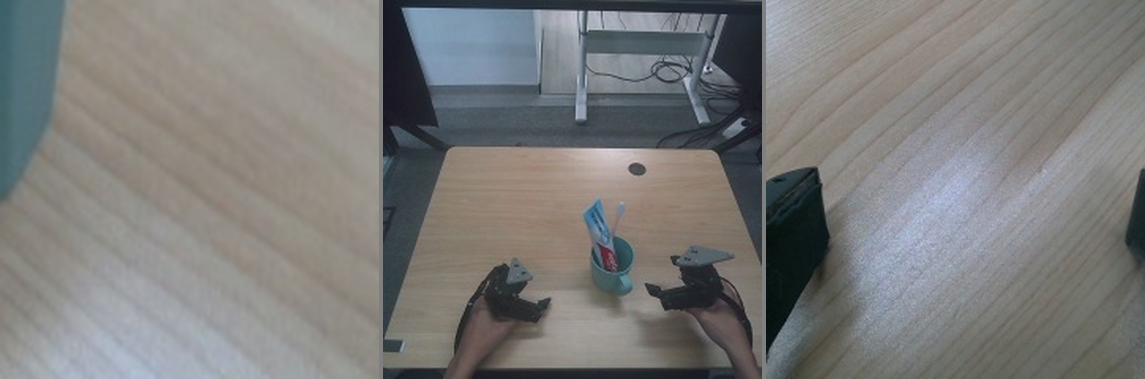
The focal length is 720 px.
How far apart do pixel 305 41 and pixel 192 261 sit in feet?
0.29

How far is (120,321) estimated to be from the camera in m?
0.17

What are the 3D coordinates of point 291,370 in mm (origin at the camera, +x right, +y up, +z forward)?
(23, -42, 170)

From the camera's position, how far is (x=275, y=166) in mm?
202

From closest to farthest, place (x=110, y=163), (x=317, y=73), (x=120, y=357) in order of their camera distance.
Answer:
(x=120, y=357) < (x=110, y=163) < (x=317, y=73)

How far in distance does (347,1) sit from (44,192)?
0.397 feet

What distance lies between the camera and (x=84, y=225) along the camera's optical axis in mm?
183

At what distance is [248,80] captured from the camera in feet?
0.72

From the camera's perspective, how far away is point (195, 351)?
16.9cm

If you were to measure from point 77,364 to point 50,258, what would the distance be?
0.03m

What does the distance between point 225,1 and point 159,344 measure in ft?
0.39

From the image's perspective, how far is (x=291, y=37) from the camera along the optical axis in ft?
0.76

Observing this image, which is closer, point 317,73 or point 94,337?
point 94,337

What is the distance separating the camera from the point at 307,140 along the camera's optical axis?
209 mm

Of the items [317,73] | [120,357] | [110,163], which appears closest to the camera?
[120,357]

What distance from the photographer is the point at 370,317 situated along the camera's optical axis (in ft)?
0.59

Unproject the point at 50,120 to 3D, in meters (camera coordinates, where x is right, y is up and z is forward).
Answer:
(-0.039, 0.020, 0.201)

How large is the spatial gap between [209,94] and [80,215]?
2.22 inches

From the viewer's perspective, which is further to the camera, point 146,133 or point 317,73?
point 317,73

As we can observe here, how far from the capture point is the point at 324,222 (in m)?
0.19

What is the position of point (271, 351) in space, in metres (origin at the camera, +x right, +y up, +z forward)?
(0.019, -0.038, 0.172)

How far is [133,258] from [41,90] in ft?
0.16
